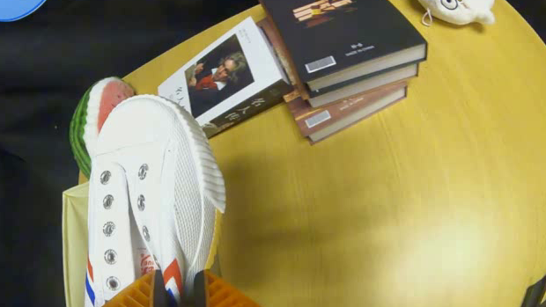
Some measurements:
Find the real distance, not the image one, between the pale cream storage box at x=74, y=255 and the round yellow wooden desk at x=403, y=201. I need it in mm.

about 526 mm

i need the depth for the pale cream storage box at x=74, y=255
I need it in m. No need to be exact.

about 0.38 m

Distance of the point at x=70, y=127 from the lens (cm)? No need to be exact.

about 55 cm

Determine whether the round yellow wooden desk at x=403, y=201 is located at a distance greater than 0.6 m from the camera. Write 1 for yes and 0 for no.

0

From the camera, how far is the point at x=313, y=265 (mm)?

about 390 mm

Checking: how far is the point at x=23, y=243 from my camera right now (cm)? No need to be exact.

about 76 cm

